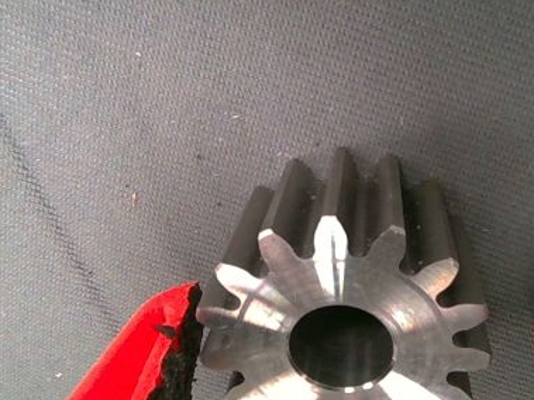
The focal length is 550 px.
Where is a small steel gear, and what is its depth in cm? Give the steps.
Position in the image: (395, 297)
Opposite edges: (228, 246), (482, 368)
Apparent size = sqrt((482 - 228)^2 + (368 - 246)^2) = 282 px
Actual size: about 4.1 cm
Distance = focal length * actual size / apparent size = 550 * 4.1 / 282 = 8.0 cm
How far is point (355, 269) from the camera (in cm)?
7.5
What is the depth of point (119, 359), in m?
0.072
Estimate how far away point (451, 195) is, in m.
0.097
